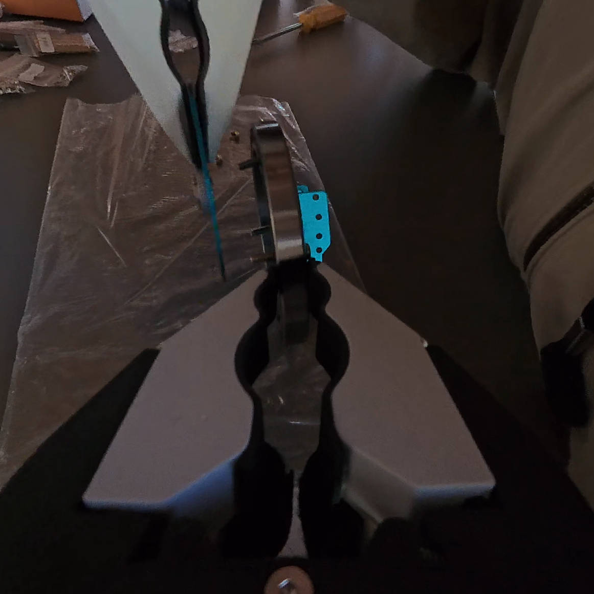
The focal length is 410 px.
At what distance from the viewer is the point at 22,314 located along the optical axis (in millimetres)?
204

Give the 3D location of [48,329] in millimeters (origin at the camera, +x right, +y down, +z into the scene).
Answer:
(-120, 16, 200)

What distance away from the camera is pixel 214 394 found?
0.082 m

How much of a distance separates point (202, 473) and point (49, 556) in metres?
0.023

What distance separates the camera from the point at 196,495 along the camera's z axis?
6.4 cm

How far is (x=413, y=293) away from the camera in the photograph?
23.3 centimetres

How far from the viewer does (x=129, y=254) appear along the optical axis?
0.766 ft

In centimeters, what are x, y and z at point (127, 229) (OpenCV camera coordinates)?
(-10.0, -3.9, 24.4)

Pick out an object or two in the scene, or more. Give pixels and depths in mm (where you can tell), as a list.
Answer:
- yellow-handled screwdriver (311,20): 429 mm
- blue perforated bracket (314,223): 163 mm
- clear plastic sheet (120,220)
- thick metal ring assembly (278,199)

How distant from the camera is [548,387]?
18.4cm

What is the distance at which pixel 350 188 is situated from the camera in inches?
11.24

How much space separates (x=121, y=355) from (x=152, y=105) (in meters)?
0.111

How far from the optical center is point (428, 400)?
8.1 centimetres
